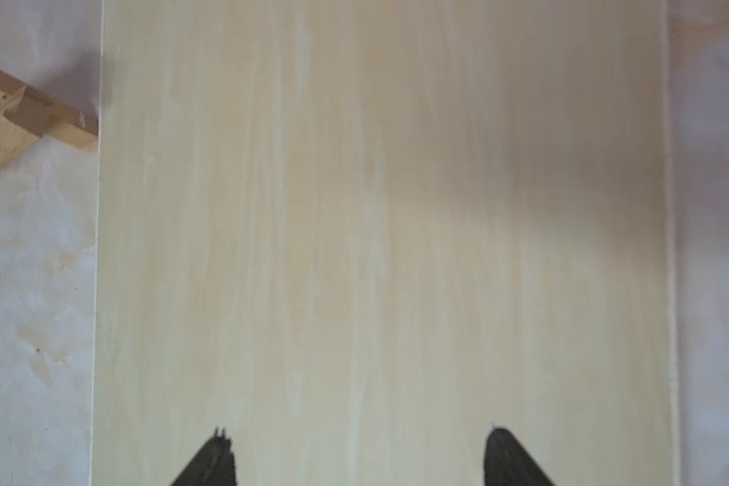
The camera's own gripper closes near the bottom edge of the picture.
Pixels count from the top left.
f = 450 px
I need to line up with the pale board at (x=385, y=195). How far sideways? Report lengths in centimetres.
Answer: Roughly 1.1 cm right.
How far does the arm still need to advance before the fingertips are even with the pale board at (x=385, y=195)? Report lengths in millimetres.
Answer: Close to 127 mm.
